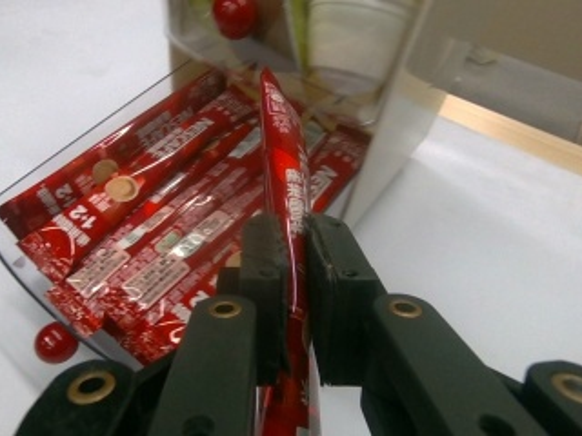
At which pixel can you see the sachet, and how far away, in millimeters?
[282, 173], 122 millimeters

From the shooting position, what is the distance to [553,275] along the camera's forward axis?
27.3 cm

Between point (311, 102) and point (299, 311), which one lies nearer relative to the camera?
point (299, 311)

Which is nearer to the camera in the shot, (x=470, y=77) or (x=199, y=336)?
(x=199, y=336)

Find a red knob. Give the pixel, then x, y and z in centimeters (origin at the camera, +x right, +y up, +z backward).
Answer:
[55, 344], at (-9.4, -5.1, -15.0)

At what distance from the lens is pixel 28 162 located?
0.867 ft

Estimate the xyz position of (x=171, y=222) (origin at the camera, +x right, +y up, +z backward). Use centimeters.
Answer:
(-5.5, -0.2, -17.7)

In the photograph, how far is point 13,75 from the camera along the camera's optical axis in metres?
0.333

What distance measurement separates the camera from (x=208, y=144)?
214mm

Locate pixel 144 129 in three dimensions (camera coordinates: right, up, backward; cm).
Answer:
(-7.8, 4.7, -20.2)

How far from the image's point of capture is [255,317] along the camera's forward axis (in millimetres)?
69

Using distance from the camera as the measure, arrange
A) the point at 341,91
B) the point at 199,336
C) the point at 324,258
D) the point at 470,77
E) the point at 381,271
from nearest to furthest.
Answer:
1. the point at 199,336
2. the point at 324,258
3. the point at 341,91
4. the point at 381,271
5. the point at 470,77

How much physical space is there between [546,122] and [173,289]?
2.033 metres

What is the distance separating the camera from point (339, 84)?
16.8 cm

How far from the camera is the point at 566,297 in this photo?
262 mm

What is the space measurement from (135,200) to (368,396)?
147mm

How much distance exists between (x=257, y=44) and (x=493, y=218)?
22.5cm

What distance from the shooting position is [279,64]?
167 millimetres

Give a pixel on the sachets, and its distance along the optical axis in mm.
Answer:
(144, 226), 174 mm
